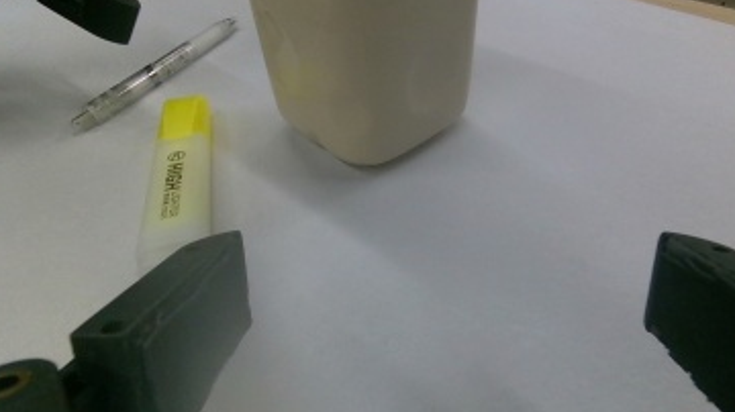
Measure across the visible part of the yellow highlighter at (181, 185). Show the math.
True span ≈ 2.5 cm
Endpoints: (151, 181), (209, 190)
Span in pixels = sqrt((209 - 151)^2 + (190 - 181)^2) = 59 px
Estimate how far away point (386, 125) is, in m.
0.188
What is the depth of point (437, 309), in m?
0.155
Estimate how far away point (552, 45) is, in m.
0.301
